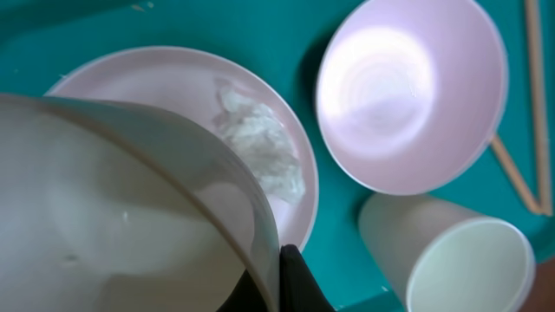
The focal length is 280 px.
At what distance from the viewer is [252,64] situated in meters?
0.188

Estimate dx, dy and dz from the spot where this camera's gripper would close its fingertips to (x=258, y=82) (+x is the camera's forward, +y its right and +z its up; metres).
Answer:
(0.078, -0.011, 0.079)

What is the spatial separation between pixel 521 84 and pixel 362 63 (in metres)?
0.139

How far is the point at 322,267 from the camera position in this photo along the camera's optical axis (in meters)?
0.234

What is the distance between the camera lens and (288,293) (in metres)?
0.063

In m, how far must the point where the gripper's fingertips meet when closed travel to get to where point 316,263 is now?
0.151

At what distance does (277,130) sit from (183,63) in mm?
70

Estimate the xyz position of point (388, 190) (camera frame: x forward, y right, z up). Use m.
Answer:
(0.174, 0.068, -0.021)

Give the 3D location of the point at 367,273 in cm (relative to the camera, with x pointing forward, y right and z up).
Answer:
(24.3, 7.7, -10.1)

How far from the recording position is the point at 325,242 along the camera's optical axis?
9.02 inches

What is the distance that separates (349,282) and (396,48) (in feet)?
0.626

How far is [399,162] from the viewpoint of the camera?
0.201m

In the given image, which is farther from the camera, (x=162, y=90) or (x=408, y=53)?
(x=408, y=53)

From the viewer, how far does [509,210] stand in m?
0.251

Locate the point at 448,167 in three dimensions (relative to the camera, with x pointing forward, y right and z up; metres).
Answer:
(0.182, 0.111, -0.007)

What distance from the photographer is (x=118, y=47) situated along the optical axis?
0.174 meters

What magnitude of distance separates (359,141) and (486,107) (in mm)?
81

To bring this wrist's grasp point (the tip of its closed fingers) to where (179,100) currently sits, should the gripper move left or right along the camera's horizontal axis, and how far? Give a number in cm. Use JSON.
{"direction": "left", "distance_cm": 6.3}

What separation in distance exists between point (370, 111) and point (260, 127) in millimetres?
84

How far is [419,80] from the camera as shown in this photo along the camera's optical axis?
0.672 ft

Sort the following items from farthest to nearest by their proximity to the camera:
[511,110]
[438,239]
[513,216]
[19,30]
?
[513,216]
[511,110]
[19,30]
[438,239]

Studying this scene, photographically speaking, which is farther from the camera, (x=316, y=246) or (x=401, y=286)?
(x=316, y=246)

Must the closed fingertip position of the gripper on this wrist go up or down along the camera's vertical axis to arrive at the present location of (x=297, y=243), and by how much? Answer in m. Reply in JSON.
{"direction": "down", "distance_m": 0.028}

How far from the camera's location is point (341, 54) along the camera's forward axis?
19.2 centimetres

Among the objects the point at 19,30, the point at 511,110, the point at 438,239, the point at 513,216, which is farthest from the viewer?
the point at 513,216

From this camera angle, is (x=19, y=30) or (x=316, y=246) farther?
(x=316, y=246)

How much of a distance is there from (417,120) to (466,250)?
0.100 meters
